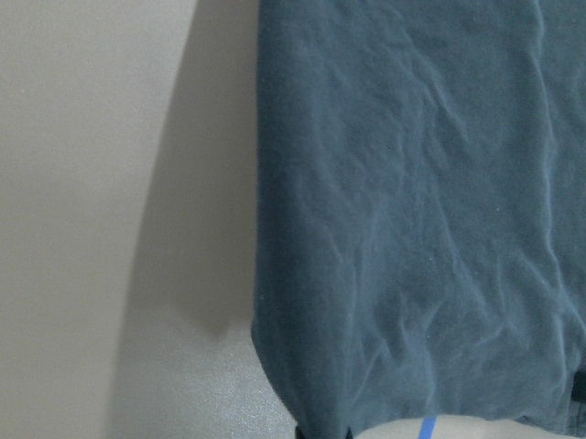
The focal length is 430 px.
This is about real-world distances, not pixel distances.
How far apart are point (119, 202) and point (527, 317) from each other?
237 millimetres

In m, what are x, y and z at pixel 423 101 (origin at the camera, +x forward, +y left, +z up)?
(0.211, -0.065, 0.060)

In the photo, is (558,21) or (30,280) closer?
(30,280)

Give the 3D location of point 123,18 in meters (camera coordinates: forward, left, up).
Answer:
(0.154, 0.062, 0.074)

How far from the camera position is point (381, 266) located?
20.8 cm

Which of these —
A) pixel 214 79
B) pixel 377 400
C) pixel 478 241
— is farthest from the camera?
pixel 478 241

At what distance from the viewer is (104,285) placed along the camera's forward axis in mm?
161

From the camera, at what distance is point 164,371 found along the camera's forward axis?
0.569ft

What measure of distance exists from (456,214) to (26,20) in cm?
20.9

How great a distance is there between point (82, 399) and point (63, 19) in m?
0.138

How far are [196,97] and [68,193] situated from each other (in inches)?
2.35

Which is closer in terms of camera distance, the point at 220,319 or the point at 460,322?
the point at 220,319

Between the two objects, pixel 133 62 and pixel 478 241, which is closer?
pixel 133 62

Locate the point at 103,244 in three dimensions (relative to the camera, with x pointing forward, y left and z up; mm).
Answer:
(159, 71, -8)

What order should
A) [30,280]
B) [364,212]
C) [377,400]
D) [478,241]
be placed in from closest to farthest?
[30,280] < [364,212] < [377,400] < [478,241]

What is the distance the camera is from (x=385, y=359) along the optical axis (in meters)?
0.208

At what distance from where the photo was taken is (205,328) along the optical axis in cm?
17.9

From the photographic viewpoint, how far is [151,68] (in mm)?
160

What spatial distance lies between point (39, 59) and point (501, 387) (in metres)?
0.297

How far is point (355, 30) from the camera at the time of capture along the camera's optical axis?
0.632 ft

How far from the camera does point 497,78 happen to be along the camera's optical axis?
0.234 m

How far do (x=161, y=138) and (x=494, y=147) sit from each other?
179mm

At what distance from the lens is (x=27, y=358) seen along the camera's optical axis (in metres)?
0.153
